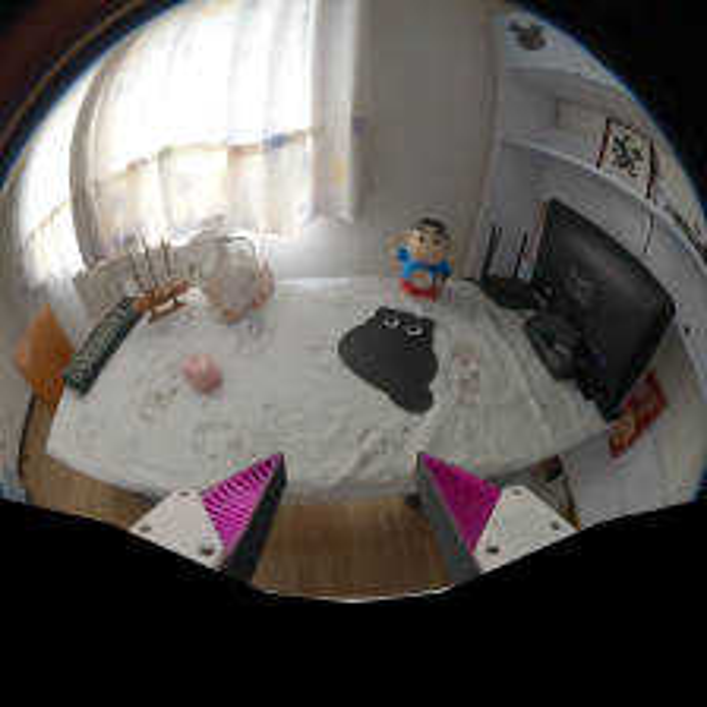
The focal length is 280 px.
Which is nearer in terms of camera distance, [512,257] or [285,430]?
[285,430]

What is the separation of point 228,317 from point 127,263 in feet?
2.218

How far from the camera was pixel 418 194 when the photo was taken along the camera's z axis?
2.491ft

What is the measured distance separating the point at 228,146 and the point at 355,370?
76.1cm

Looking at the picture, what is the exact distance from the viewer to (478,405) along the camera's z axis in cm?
48.4

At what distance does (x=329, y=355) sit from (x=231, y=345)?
9.11 inches

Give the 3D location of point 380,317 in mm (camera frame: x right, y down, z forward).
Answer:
(65, -86, 672)

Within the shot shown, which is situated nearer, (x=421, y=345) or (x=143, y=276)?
(x=421, y=345)

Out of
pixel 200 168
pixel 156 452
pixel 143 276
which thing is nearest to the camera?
pixel 156 452

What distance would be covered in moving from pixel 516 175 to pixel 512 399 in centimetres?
74.7

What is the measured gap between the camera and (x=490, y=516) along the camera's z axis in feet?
0.269

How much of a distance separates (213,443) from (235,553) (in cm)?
41.8

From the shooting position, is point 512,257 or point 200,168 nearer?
point 200,168

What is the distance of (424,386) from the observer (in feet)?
1.722

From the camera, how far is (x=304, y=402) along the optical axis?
1.631 ft

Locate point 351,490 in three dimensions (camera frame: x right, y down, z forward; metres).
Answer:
(-0.003, 0.215, 0.391)

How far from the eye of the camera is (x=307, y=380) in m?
0.534

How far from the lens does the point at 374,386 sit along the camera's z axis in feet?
1.717

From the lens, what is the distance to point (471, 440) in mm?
431

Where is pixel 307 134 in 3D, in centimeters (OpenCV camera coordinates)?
(-12.8, -60.5, 57.5)

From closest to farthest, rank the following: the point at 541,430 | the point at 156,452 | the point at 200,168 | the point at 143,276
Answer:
the point at 156,452 < the point at 541,430 < the point at 200,168 < the point at 143,276

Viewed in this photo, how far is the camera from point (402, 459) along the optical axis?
419mm

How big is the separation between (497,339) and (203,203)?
994mm
